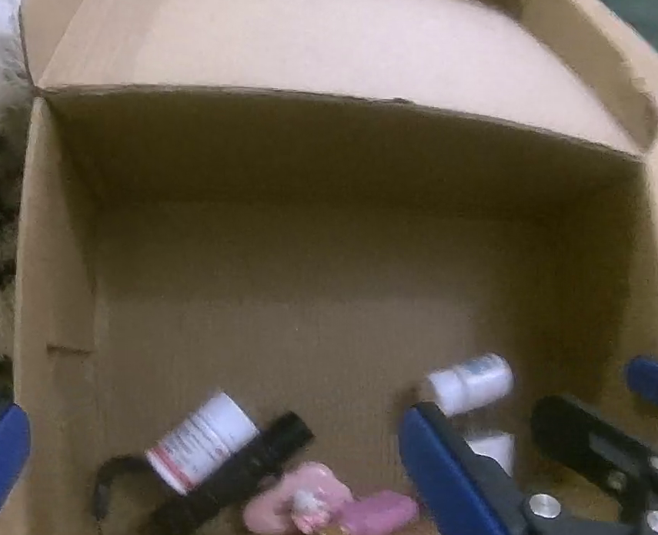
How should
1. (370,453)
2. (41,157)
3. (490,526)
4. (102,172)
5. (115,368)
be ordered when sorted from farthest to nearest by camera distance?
1. (370,453)
2. (115,368)
3. (102,172)
4. (41,157)
5. (490,526)

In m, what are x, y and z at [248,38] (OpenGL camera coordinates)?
(-0.027, 0.088, -0.165)

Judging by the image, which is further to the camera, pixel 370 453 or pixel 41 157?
pixel 370 453

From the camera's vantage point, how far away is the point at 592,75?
0.788 feet

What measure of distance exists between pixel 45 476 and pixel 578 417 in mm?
165

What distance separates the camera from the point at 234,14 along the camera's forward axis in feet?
0.58

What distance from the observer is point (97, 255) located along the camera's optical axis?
0.701 feet

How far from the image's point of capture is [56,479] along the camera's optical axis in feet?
0.43

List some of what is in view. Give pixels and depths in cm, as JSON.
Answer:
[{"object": "pink bottle", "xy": [374, 516], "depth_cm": 20.4}, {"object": "cardboard box", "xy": [58, 285], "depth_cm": 14.8}]

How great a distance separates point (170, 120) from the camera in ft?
0.50

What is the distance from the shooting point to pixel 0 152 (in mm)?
171

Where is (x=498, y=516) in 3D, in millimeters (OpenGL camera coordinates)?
(33, -43, -73)

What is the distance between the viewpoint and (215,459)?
19.2 centimetres

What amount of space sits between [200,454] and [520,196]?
0.21 meters

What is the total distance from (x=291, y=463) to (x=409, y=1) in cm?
25.9

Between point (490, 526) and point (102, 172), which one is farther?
point (102, 172)

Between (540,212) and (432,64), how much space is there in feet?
0.46

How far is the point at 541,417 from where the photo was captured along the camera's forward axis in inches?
5.26
